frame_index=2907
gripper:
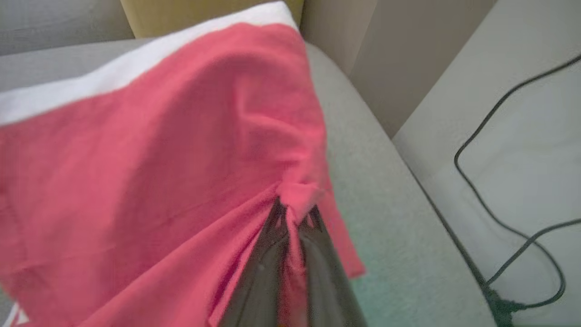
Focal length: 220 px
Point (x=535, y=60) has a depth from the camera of 29.6 centimetres.
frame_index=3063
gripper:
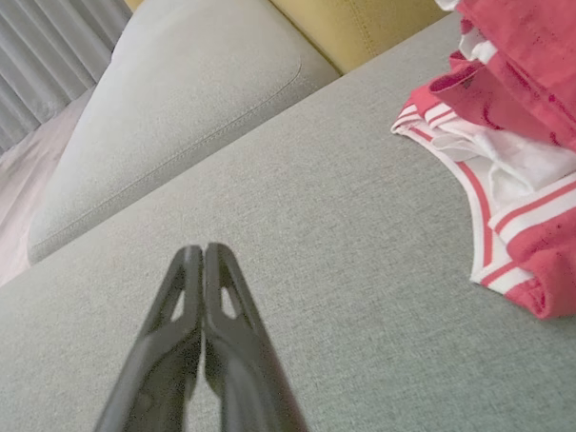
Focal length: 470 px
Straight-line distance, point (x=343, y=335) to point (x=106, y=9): 382.4 centimetres.
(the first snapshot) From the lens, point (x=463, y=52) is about 38.2 centimetres away.
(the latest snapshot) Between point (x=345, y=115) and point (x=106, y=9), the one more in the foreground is point (x=345, y=115).
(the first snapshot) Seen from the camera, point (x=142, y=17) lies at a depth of 33.0 centimetres.
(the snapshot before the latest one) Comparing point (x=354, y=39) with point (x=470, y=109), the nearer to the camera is point (x=354, y=39).
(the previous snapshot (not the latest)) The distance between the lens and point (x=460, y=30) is 34.9 centimetres.
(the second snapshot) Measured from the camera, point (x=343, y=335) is 22.9 centimetres away.
